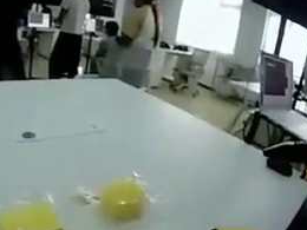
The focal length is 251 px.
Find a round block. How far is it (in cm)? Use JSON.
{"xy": [123, 198], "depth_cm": 43.6}
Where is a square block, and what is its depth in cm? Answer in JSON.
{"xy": [31, 223], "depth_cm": 33.4}
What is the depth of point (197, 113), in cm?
378.5
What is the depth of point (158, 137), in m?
0.793
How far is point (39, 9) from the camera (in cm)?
336.6
